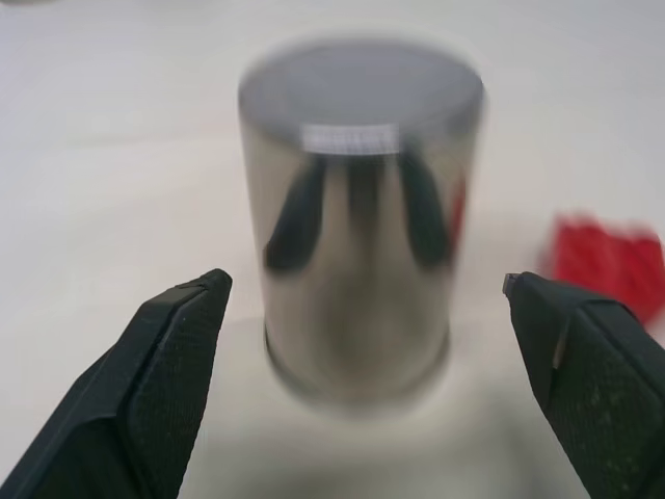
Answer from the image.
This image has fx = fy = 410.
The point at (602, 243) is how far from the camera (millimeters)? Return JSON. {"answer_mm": 135}
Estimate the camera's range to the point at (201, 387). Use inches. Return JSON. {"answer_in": 3.2}
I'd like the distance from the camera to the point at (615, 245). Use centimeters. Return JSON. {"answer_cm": 13.5}
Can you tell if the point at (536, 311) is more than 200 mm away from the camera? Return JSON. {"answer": false}
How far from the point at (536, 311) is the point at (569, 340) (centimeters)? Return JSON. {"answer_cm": 1.2}
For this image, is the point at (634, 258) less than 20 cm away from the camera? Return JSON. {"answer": true}
